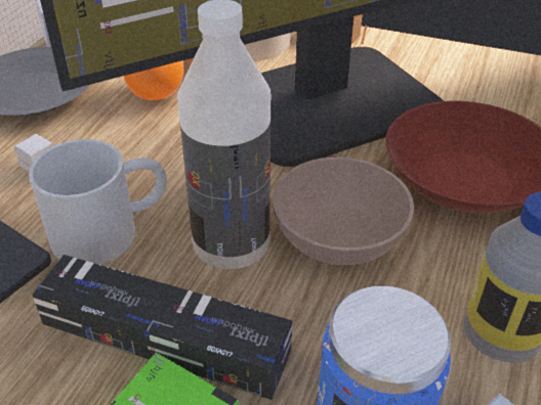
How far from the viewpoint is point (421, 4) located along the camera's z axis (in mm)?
2599

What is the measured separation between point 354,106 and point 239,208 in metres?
0.267

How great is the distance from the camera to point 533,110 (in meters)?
0.743

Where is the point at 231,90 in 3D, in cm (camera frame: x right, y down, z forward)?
(-2.8, -7.8, 45.5)

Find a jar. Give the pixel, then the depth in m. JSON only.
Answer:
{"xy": [382, 364], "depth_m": 0.376}

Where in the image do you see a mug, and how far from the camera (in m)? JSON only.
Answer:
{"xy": [93, 213], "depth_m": 0.527}

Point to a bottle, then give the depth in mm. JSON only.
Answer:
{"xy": [225, 143], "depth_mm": 473}

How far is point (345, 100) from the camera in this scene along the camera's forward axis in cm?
74.0

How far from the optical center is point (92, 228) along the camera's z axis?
1.759 feet

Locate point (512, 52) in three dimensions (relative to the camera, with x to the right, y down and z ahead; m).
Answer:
(0.302, -0.188, 0.838)

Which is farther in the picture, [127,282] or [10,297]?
[10,297]

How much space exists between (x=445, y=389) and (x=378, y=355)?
12.7cm

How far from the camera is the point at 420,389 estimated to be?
0.380 metres

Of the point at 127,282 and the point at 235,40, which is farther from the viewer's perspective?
the point at 127,282

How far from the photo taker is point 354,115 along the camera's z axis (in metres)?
0.719

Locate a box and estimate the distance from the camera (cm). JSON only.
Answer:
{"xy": [167, 324], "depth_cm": 47.1}

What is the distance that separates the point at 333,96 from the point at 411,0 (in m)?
0.131

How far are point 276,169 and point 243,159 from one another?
0.180m

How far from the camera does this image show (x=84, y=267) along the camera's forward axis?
1.678 feet

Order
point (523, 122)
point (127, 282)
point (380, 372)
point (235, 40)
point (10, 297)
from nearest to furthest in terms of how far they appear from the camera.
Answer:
point (380, 372)
point (235, 40)
point (127, 282)
point (10, 297)
point (523, 122)

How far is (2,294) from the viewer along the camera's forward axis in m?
0.530
